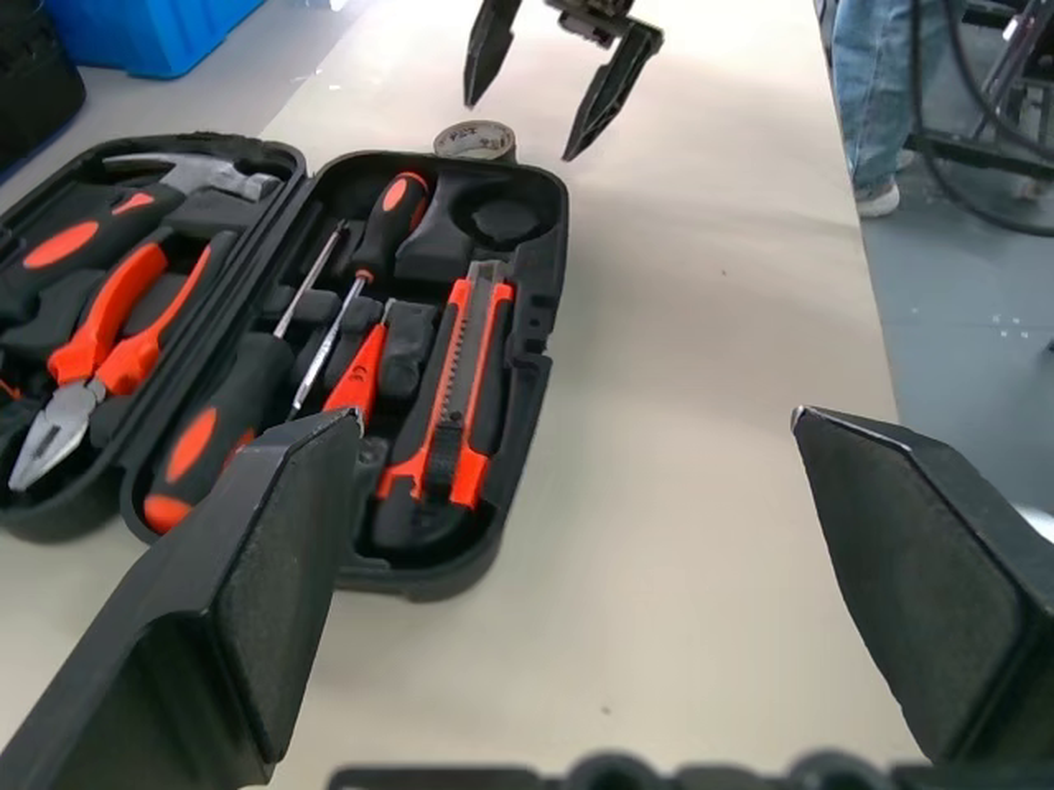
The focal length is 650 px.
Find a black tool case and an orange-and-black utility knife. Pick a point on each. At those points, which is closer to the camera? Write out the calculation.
Black tool case: at (499, 213), depth ≈ 34.9 cm
Orange-and-black utility knife: at (448, 440), depth ≈ 25.0 cm
Comparison: 25.0 < 34.9
Closer to the camera: orange-and-black utility knife
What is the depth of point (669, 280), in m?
0.34
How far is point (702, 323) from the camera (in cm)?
32.0
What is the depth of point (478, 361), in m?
0.27
